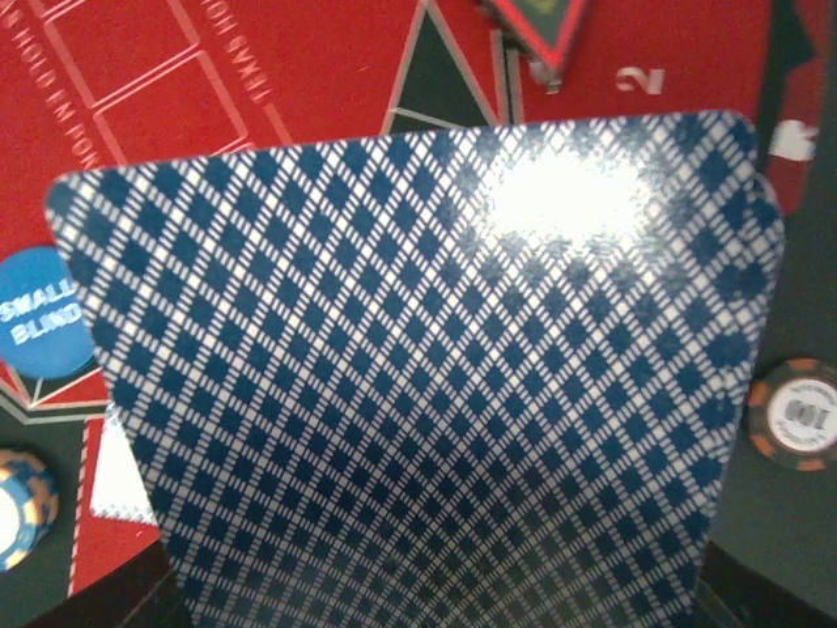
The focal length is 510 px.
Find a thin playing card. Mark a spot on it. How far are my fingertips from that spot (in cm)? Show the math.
Where the fingertips would meet: at (428, 493), depth ≈ 9.6 cm
Thin playing card: at (428, 373), depth ≈ 5.6 cm
Ahead = object depth - fingertip depth = 5.6 - 9.6 = -4.0 cm
Right of the fingertips ≈ -0.1 cm
Down from the fingertips ≈ -2.7 cm
Straight-line distance = sqrt(ahead^2 + right^2 + down^2) = sqrt((-4.0)^2 + (-0.1)^2 + (-2.7)^2) = 4.8 cm
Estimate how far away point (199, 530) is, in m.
0.062
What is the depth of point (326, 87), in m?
0.181
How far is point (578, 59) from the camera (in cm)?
17.6
